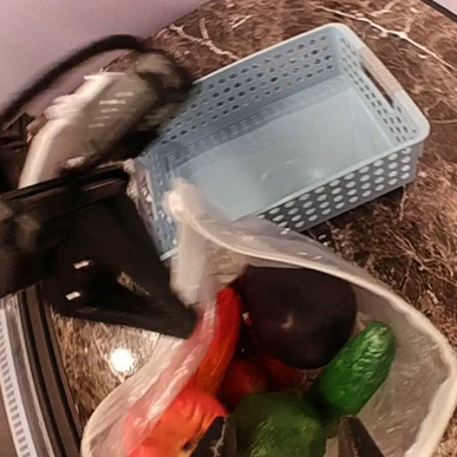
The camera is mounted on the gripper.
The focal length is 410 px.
quick check: the cucumber at <358, 370> left or right of the tool tip
right
quick check: the red tomato at <163, 452> left or right of the tool tip
left
quick check: the light-blue slotted basket at <300, 132> left or right of the tool tip
right
How far ahead along the tool axis is the light-blue slotted basket at <300, 132> from the TCP in cm?
about 42.5 cm
